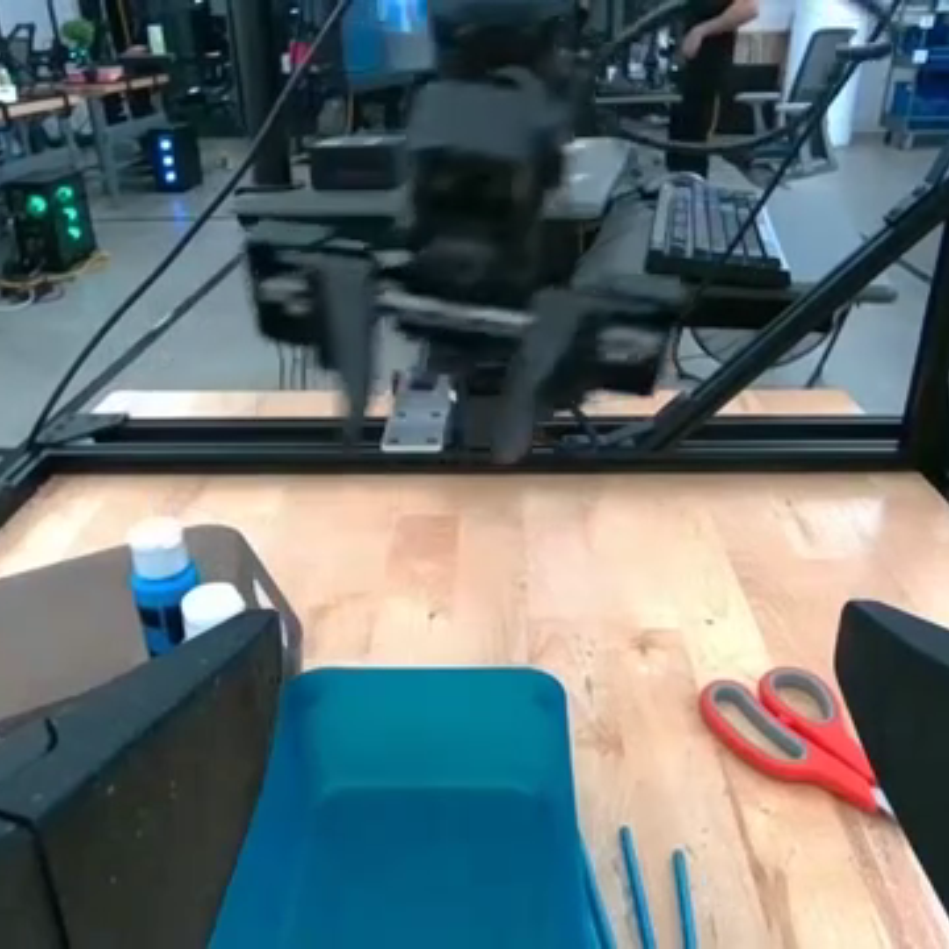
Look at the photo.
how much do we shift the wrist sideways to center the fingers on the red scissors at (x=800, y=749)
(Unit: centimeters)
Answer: 15.0 cm right
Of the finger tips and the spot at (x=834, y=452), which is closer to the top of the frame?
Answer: the spot at (x=834, y=452)
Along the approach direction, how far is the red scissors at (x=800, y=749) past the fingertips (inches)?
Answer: 10.1 in
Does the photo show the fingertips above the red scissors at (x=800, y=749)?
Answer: yes
